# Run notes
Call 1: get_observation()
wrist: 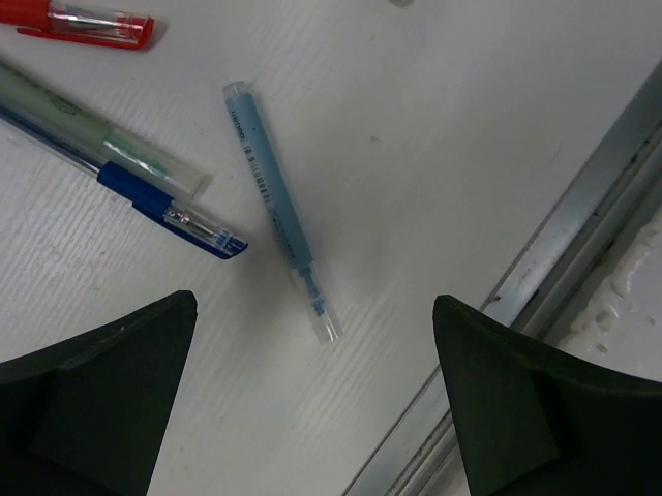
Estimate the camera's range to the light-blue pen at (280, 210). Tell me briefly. It's about 6.9 inches away.
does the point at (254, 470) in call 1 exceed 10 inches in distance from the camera No
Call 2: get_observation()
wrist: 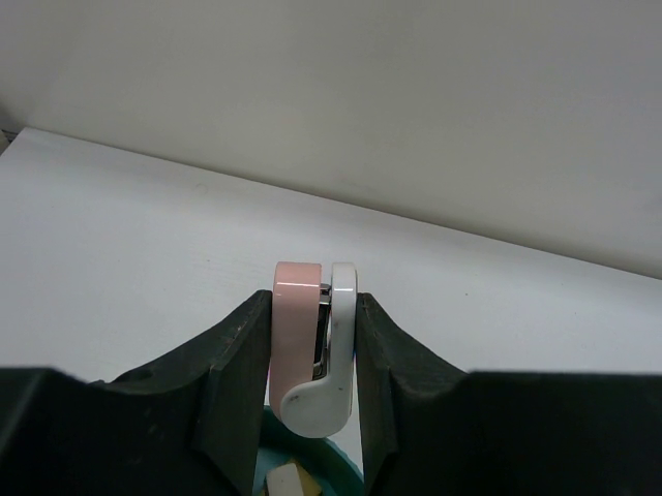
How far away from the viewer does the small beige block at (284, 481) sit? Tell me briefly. Approximately 5.8 inches.
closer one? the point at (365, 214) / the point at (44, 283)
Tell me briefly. The point at (44, 283) is nearer the lens.
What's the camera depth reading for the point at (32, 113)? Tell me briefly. Depth: 12.1 inches.
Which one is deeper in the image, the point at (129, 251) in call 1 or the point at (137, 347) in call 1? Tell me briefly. It's the point at (129, 251) in call 1.
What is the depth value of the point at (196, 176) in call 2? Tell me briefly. 12.6 inches from the camera.
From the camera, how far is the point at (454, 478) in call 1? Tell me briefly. Close to 9.0 inches.
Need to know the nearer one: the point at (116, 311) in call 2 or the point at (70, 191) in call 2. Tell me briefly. Looks like the point at (116, 311) in call 2.
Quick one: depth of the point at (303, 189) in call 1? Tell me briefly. Estimated at 7.0 inches.
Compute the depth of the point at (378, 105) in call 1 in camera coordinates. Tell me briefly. About 6.9 inches from the camera.
